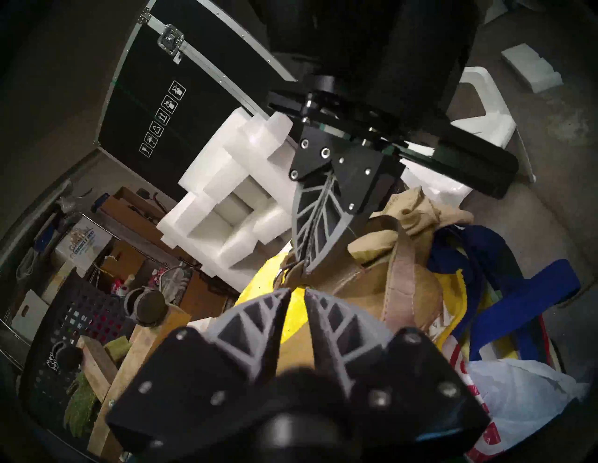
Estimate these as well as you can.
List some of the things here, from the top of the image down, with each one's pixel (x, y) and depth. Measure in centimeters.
white plastic chair: [497, 127]; 70.6 cm
cardboard box: [117, 206]; 227.9 cm
cardboard box: [86, 240]; 163.2 cm
cardboard box: [123, 261]; 178.9 cm
wooden plank: [97, 367]; 27.3 cm

